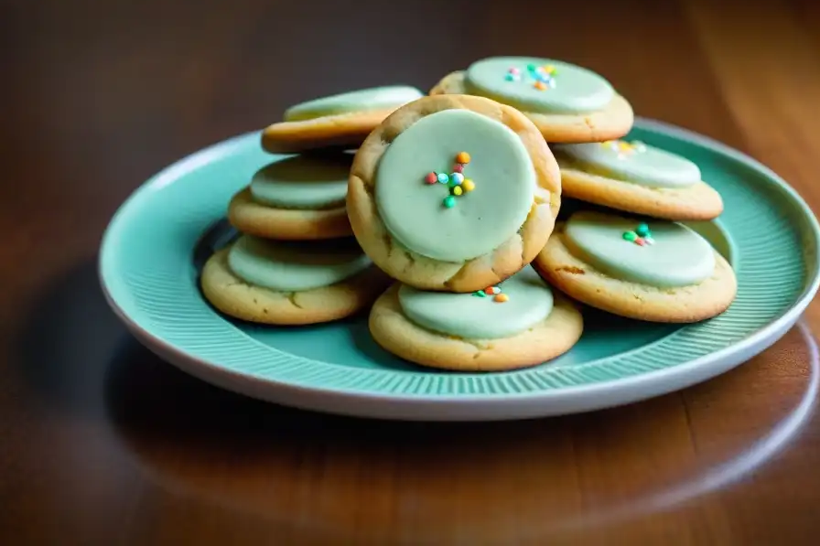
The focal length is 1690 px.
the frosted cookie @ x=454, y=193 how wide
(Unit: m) Approximately 0.069 meters.
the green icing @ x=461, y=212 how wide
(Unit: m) Approximately 0.051 meters.
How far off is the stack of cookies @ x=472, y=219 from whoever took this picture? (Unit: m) Approximately 0.540 meters.
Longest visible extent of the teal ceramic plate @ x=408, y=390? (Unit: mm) Approximately 225 millimeters.
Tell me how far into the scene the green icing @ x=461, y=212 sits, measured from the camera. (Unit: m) Approximately 0.542 meters.
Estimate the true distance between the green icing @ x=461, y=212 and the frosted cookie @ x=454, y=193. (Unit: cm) Approximately 0.7 centimeters.
